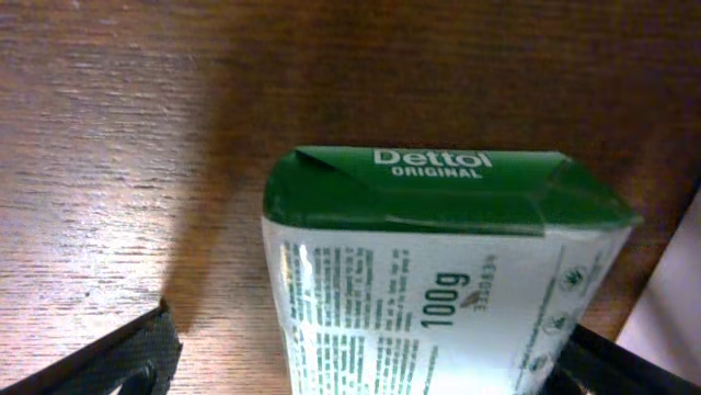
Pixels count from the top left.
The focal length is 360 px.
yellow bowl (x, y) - can't see any yellow bowl
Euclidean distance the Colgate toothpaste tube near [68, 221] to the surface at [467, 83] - Colgate toothpaste tube not visible
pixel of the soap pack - [438, 275]
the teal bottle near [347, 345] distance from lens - not in this picture
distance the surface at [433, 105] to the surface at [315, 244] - 36 millimeters
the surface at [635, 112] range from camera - 68 millimeters
